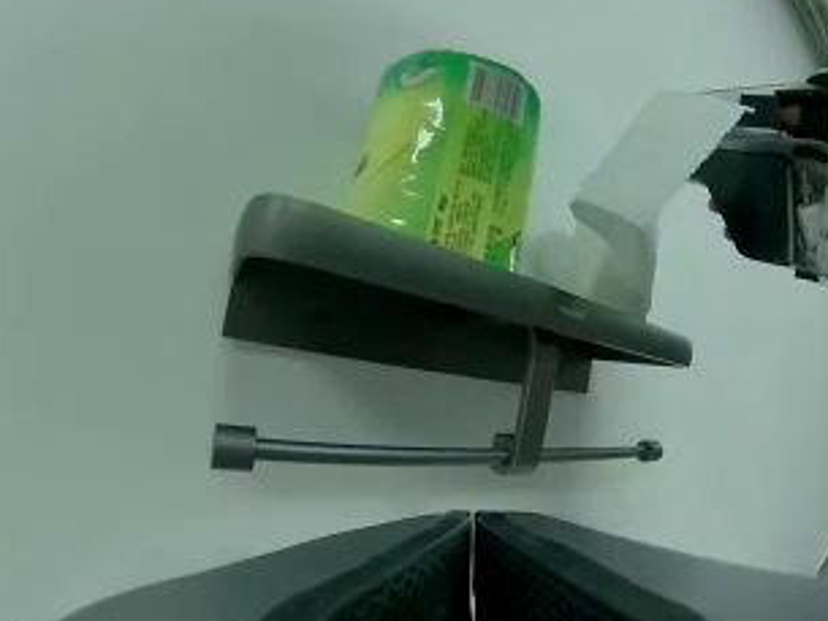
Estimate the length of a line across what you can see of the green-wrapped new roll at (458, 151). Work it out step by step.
Physical size ~ 8.0 cm
Endpoints: (370, 123), (533, 175)
Size in the image = sqrt((533 - 370)**2 + (175 - 123)**2) = 171 px
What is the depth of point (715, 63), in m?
0.52
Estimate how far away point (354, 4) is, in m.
0.22
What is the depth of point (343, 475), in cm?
22.6
